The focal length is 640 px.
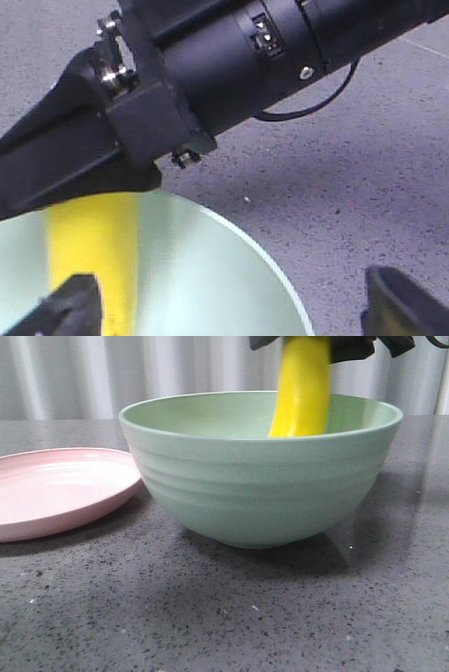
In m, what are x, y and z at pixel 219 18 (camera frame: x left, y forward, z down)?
(0.002, 0.226, -0.053)

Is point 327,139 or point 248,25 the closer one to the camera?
point 248,25

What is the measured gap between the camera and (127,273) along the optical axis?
0.305 m

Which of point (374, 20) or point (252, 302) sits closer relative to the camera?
point (374, 20)

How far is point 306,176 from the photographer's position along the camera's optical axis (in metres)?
0.501

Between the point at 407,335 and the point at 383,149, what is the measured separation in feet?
1.537

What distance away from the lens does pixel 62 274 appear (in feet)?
0.947

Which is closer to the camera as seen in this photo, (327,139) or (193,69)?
(193,69)

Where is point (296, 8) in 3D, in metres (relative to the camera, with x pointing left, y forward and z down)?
(-0.025, 0.223, -0.056)

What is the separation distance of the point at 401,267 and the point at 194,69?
27.7cm

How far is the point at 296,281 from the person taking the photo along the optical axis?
421 millimetres

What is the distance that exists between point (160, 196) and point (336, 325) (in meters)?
0.159

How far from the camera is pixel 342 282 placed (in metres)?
0.427

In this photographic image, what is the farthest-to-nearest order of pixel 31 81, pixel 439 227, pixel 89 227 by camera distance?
pixel 31 81
pixel 439 227
pixel 89 227

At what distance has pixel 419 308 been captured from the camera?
9.5 centimetres

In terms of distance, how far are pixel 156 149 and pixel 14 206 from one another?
6.6 centimetres

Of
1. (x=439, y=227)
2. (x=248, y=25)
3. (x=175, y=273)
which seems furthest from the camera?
(x=439, y=227)

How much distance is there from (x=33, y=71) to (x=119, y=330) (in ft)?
1.002

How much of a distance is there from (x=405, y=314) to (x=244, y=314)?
0.713 ft

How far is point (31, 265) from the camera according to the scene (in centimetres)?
32.2

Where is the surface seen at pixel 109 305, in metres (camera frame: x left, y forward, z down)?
(0.053, 0.297, 0.064)

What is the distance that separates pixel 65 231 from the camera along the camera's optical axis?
11.28 inches

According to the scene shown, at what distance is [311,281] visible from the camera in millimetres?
423
